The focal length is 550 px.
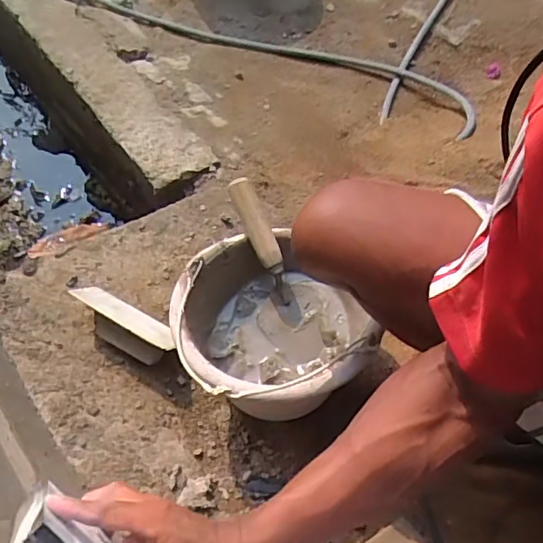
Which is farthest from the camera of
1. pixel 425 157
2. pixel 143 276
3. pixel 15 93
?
pixel 15 93

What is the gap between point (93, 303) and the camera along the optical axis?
748 mm

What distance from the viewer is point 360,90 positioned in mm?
1174

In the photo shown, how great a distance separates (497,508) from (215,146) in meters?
0.75

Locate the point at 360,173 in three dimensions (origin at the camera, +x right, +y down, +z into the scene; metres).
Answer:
(0.166, -0.182, 1.023)

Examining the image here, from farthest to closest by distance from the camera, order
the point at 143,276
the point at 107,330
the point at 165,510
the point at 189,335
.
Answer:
the point at 143,276
the point at 107,330
the point at 189,335
the point at 165,510

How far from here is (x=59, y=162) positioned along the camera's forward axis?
149.4 centimetres

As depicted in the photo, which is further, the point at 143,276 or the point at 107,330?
the point at 143,276

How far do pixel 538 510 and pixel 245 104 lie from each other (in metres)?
0.90

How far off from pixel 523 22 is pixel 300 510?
1191mm

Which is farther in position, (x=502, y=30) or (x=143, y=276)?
(x=502, y=30)

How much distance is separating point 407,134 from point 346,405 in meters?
0.60

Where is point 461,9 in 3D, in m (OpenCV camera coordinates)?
(0.425, -0.586, 1.235)

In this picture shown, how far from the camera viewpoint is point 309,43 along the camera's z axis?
4.099 ft

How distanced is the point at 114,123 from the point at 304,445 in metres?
0.71

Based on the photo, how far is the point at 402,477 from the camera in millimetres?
428

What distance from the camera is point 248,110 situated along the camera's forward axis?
1147 mm

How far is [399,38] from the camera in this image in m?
1.22

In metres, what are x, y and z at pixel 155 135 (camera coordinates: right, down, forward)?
(-0.218, -0.256, 1.040)

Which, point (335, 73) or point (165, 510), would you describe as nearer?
point (165, 510)

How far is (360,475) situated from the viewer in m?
0.42

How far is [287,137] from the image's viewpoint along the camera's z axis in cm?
108.9

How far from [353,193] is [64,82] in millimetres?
871
